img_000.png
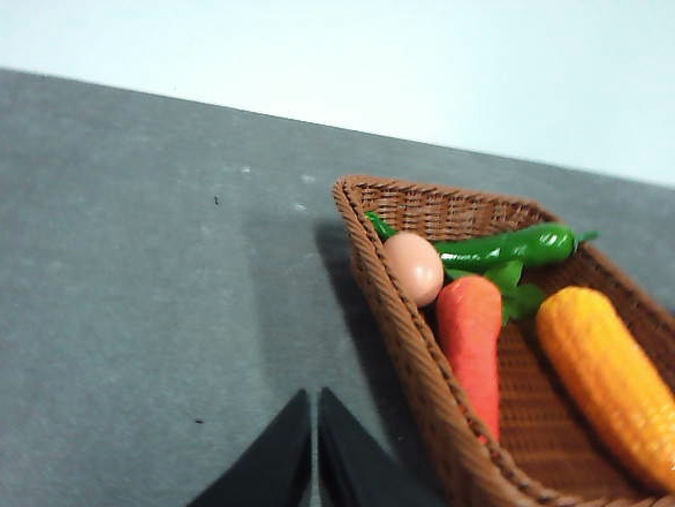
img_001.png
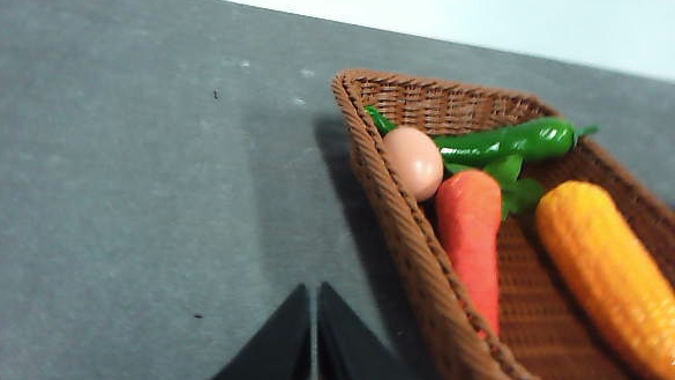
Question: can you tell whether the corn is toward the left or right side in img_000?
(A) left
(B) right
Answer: (B)

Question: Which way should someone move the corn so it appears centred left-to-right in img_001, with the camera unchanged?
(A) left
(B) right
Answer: (A)

